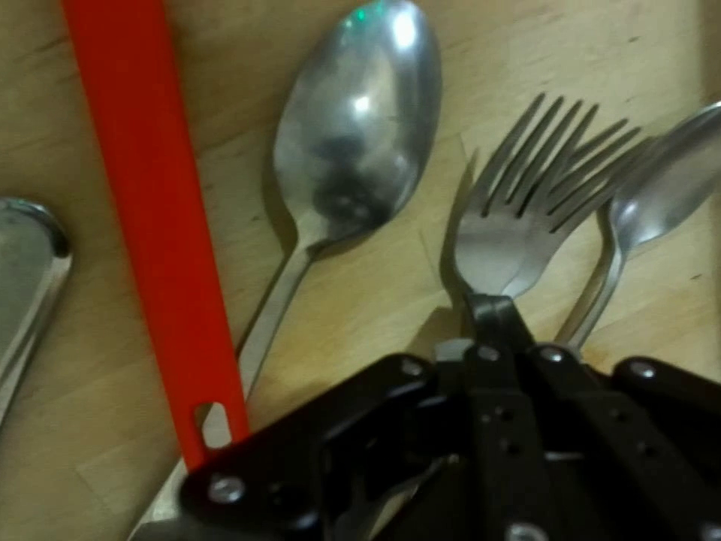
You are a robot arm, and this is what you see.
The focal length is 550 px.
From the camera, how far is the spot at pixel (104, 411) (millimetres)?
164

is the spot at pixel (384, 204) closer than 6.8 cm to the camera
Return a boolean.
false

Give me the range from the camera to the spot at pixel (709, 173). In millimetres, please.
171

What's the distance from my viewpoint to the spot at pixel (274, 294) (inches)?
6.2

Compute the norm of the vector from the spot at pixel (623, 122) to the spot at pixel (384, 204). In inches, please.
3.4

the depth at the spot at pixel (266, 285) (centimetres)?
16.3

